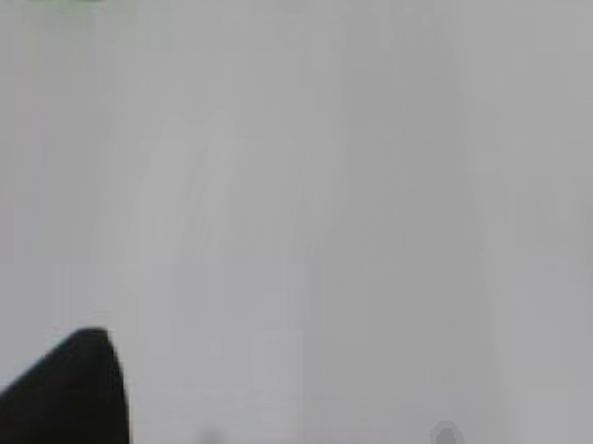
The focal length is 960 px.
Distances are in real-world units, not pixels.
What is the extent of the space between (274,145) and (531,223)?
8.3 cm

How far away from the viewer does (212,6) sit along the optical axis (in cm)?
34.0

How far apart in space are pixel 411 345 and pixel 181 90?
4.64 inches

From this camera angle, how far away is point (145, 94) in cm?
31.6

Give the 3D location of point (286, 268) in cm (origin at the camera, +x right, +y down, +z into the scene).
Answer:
(-0.3, 1.3, 27.4)

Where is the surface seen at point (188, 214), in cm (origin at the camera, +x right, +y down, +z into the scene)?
(-3.1, -0.2, 28.7)

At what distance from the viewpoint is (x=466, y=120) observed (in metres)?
0.302

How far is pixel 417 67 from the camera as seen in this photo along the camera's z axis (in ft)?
1.040

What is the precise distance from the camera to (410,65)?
1.043 ft

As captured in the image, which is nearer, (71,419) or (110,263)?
(71,419)

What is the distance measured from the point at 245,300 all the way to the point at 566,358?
0.089 meters

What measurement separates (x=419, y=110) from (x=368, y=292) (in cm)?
7.0

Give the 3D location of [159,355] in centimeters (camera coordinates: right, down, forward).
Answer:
(-3.6, 3.5, 26.1)

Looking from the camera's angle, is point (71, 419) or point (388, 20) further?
point (388, 20)

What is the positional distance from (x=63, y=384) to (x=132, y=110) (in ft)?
0.709

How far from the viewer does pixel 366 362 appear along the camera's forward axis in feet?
0.838

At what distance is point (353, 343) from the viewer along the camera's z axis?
10.20 inches

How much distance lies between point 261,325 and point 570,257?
3.56 inches

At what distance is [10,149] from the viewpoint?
1.002ft

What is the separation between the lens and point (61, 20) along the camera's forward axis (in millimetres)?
339
